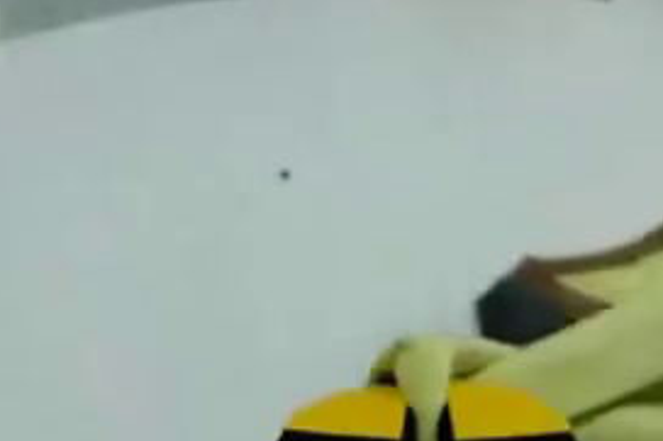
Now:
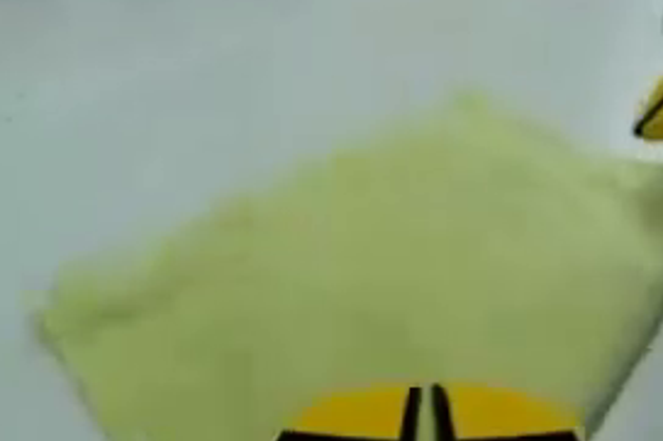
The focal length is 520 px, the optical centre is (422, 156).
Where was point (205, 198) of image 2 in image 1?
out of view
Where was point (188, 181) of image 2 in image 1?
hidden
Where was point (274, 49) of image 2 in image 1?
[615, 160]
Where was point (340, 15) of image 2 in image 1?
out of view
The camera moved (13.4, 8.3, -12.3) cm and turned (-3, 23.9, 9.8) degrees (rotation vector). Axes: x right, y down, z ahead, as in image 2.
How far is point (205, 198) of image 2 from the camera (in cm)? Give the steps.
Match in image 1: out of view, so can't triangulate
Depth ≈ 30.2 cm
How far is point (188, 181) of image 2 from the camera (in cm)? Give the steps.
Match in image 1: hidden, so can't triangulate
Depth ≈ 31.5 cm
